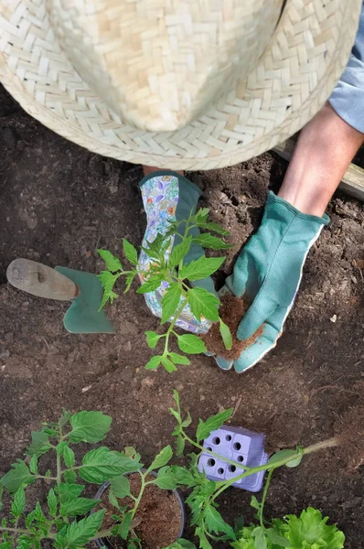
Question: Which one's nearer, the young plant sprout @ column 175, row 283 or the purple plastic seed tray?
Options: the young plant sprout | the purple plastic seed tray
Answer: the young plant sprout

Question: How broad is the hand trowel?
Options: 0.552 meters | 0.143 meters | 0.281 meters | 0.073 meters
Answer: 0.073 meters

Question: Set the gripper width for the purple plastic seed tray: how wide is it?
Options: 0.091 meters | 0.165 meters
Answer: 0.091 meters

